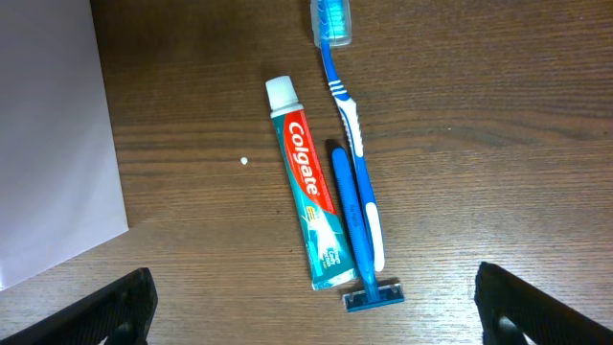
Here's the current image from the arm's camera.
Query: How far is the container @ x=48, y=144 from the fingertips, broken down into sideways, up-down and forward-back?
Result: 14.0 cm left, 1.5 cm up, 8.6 cm forward
Query: lateral offset of the toothpaste tube @ x=308, y=192 from the gripper fingers?
Result: 0.3 cm right
Query: In the direction the gripper is pointing, how far off is the toothpaste tube @ x=308, y=192?
Result: 10.5 cm
